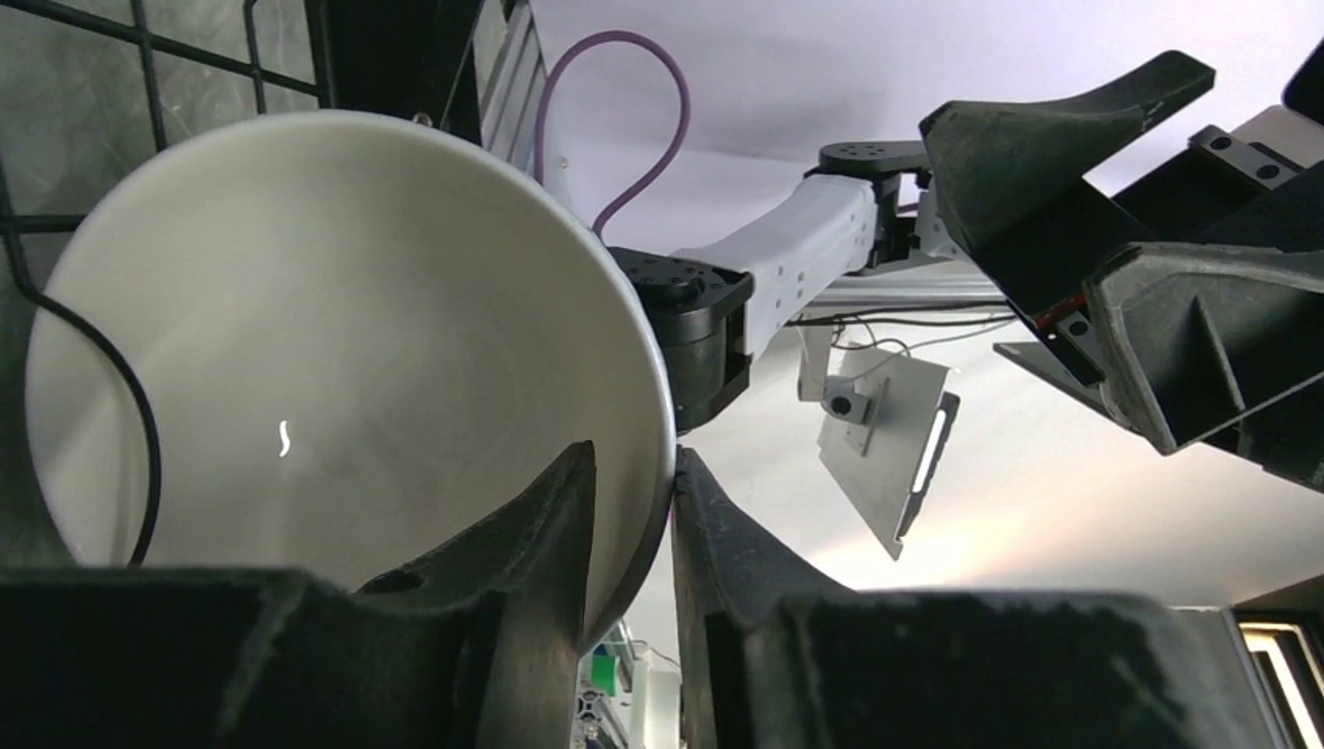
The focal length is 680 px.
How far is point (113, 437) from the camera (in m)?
0.13
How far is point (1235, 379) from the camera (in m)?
0.20
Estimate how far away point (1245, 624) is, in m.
2.32
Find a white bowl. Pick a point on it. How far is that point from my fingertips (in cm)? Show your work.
Where the fingertips would meet: at (632, 458), depth ≈ 14.9 cm
White bowl: at (347, 292), depth ≈ 14.6 cm
Forward = object depth − fingertip depth = 14.6 − 14.9 = -0.3 cm
Right of the fingertips ≈ -6.2 cm
Down from the fingertips ≈ -3.6 cm
Distance = √(forward² + right² + down²) = √((-0.3)² + (-6.2)² + (-3.6)²) = 7.2 cm
